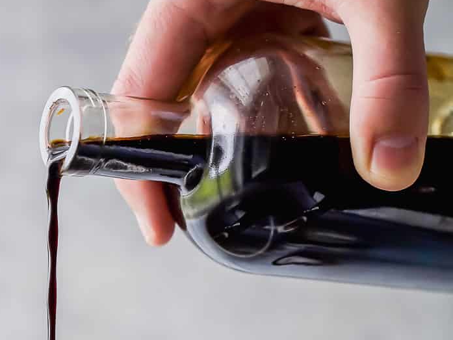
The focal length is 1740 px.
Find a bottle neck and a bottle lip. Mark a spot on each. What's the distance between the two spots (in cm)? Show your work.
Bottle neck: at (121, 138), depth ≈ 60.3 cm
Bottle lip: at (67, 121), depth ≈ 61.8 cm
Gap in the image plane ≈ 2.0 cm
Depth gap = 61.8 - 60.3 = 1.5 cm
Total distance = sqrt(gap in the image plane^2 + depth gap^2) = sqrt(2.0^2 + 1.5^2) = 2.5 cm
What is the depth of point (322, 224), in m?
0.61
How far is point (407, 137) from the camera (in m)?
0.56
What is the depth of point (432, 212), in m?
0.62
